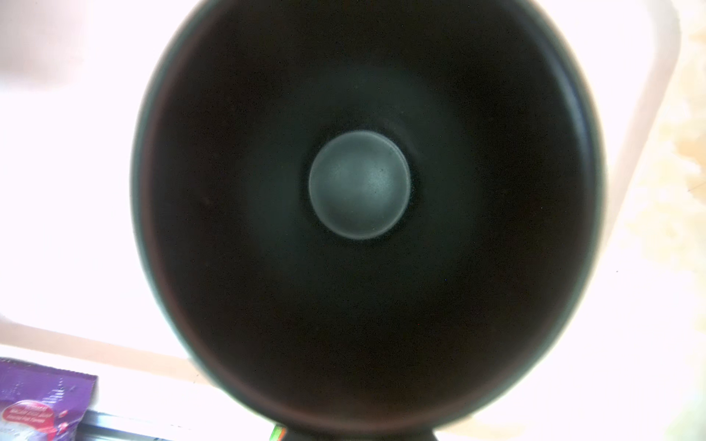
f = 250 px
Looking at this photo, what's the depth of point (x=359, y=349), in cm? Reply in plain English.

Point (x=359, y=349) is at a depth of 7.5 cm.

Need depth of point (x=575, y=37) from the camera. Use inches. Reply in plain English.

Looking through the camera, point (x=575, y=37) is about 5.6 in away.

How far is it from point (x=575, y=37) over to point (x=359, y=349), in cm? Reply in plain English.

The 3D distance between point (x=575, y=37) and point (x=359, y=349) comes to 19.4 cm.

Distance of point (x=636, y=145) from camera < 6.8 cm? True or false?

False

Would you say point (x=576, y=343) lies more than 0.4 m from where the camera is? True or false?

False

